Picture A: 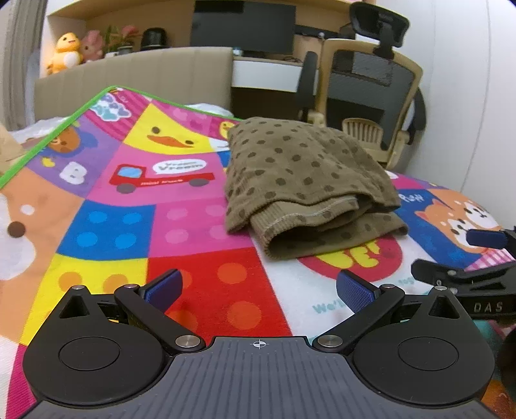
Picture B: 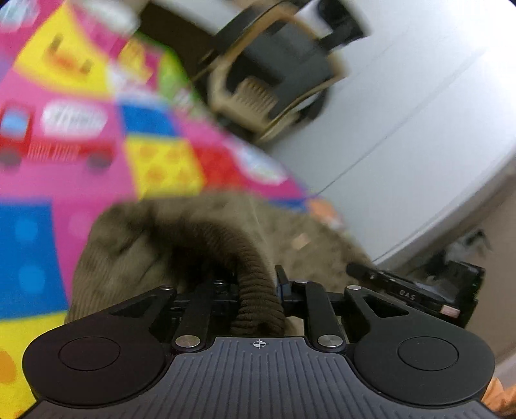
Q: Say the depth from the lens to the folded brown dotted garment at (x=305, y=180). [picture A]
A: 24 centimetres or so.
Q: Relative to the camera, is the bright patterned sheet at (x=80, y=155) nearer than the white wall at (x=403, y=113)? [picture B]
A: yes
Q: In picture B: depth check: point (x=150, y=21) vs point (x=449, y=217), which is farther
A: I'd go with point (x=150, y=21).
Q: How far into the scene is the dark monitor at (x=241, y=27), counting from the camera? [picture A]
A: Roughly 124 centimetres.
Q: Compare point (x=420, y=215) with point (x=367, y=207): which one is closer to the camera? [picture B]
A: point (x=420, y=215)
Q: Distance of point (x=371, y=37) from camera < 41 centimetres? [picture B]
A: no
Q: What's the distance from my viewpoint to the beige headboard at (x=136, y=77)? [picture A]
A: Somewhere near 103 centimetres.
